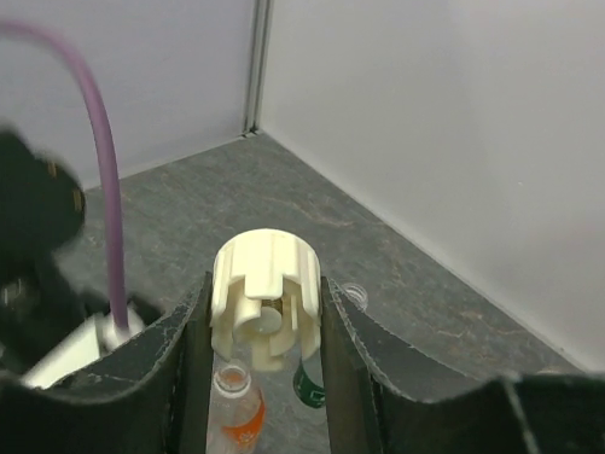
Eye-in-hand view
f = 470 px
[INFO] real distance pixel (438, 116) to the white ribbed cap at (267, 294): 74.3cm
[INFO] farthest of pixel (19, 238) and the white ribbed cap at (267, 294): Pixel (19, 238)
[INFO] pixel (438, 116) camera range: 79.3cm
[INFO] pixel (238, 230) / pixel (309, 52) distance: 39.1cm
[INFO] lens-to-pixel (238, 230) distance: 84.3cm
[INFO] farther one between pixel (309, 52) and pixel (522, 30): Pixel (309, 52)
